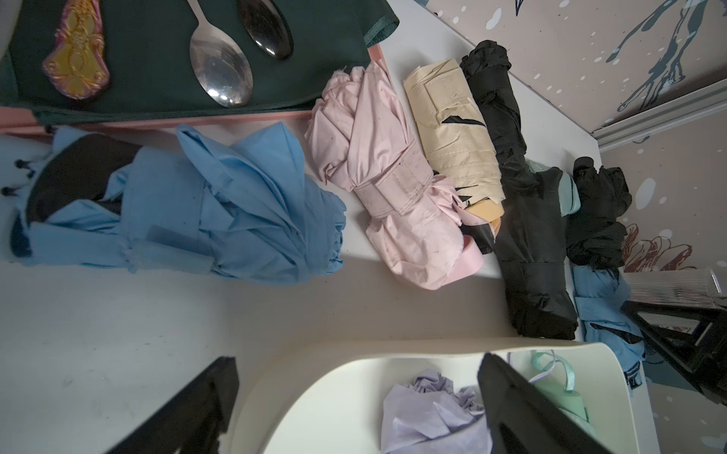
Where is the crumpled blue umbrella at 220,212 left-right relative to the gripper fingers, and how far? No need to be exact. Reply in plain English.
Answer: That's 7 centimeters to the left.
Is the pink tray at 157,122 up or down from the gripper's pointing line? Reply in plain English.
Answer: For pointing at the pink tray at 157,122, the required vertical shift in gripper coordinates is up.
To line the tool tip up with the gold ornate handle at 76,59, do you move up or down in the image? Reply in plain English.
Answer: Camera frame says up.
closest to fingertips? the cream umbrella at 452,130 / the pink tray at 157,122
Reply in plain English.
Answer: The answer is the pink tray.
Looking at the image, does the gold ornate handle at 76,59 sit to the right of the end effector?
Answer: No.
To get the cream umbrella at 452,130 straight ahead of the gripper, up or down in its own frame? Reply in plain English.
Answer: To aim directly at the cream umbrella at 452,130, the end effector must shift, in its own frame, up.
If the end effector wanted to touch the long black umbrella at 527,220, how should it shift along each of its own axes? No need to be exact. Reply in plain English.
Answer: You'd move 19 centimeters to the right, 4 centimeters down and 19 centimeters forward.
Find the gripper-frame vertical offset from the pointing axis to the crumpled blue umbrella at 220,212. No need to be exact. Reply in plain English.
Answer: The crumpled blue umbrella at 220,212 is 4 centimeters up.
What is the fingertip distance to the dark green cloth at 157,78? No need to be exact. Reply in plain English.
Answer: Estimated at 20 centimeters.
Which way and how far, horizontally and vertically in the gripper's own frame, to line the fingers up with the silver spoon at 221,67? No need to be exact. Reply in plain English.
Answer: Aligning the claw with the silver spoon at 221,67 in the end effector's frame takes 10 centimeters to the left and 10 centimeters up.
